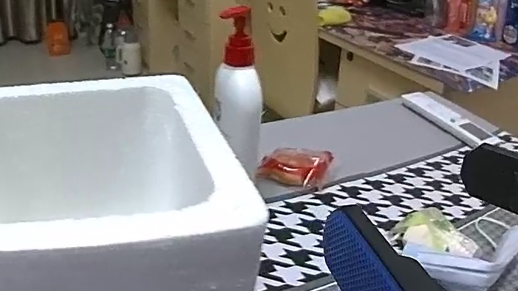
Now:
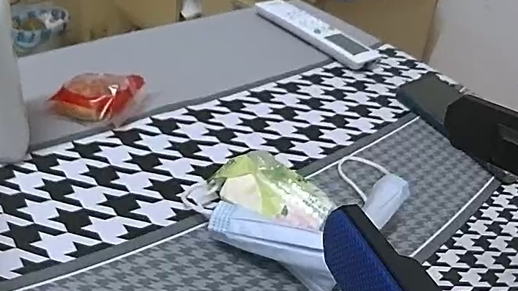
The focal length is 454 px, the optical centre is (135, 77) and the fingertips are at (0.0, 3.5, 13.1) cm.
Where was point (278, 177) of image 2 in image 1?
[443, 226]
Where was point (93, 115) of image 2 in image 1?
[299, 180]
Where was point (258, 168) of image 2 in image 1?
[430, 220]
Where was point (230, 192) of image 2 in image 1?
[410, 236]
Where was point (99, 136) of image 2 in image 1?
[304, 197]
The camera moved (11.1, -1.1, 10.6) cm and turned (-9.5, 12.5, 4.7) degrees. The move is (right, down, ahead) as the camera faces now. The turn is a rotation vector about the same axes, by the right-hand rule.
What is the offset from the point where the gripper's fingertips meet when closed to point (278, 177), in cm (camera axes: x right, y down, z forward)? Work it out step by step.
In image 1: (443, 226)
Lens distortion: too large to triangulate
Depth by eye ≈ 27.9 cm
Right of the camera ≈ 9.3 cm
Down from the camera ≈ 6.5 cm
From the fingertips = (right, down, depth) − fingertips = (9.3, 6.5, 27.9) − (0.0, 3.5, 13.1) = (9.3, 3.0, 14.8) cm
If I closed now, would that point be between the fingertips? no
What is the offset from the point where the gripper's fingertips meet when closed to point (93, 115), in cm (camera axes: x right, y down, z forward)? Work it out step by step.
In image 1: (299, 180)
Lens distortion: too large to triangulate
Depth by eye ≈ 37.9 cm
Right of the camera = (x − centre x) × depth ÷ focal length = (93 − 135) × 37.9 ÷ 454 = -3.5 cm
Down from the camera = (y − centre y) × depth ÷ focal length = (115 − 77) × 37.9 ÷ 454 = 3.2 cm
From the fingertips = (right, down, depth) − fingertips = (-3.5, 3.2, 37.9) − (0.0, 3.5, 13.1) = (-3.5, -0.3, 24.8) cm
If I closed now, would that point be between the fingertips? no
